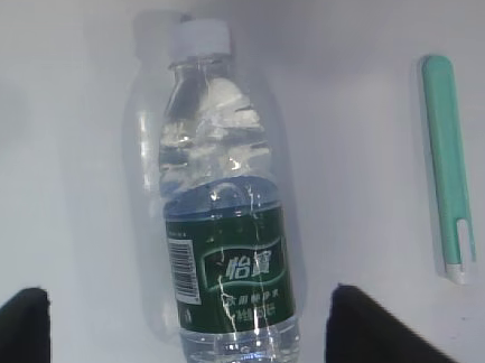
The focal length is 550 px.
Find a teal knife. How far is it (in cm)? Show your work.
Location: (446, 160)
Opposite edges: (436, 54), (463, 284)
Span in pixels = √((463 − 436)² + (284 − 54)²) = 232 px
Real span ≈ 13.1 cm
Depth = focal length × real span ÷ span in pixels = 550 × 13.1 ÷ 232 = 31.1 cm
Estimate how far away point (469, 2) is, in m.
0.316
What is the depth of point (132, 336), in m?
0.310
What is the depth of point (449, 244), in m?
0.313
